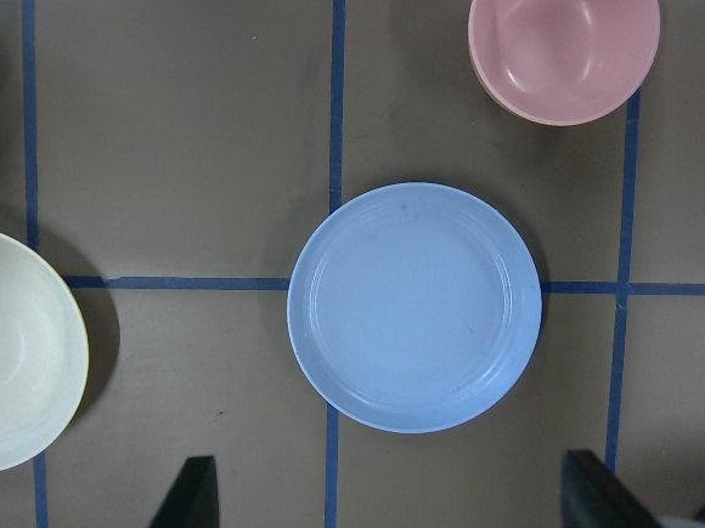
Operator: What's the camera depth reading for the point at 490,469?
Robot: Roughly 48.4 centimetres.
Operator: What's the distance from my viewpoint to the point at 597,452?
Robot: Around 48.5 centimetres.
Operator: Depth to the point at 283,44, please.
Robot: Maybe 44.4 centimetres.
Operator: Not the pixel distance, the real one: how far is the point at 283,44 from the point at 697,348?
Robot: Looks like 42.7 centimetres.
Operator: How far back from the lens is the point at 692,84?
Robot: It's about 45.3 centimetres away.
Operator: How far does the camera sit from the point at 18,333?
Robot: I'd estimate 45.7 centimetres.
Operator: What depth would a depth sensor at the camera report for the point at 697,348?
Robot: Looks like 47.7 centimetres.
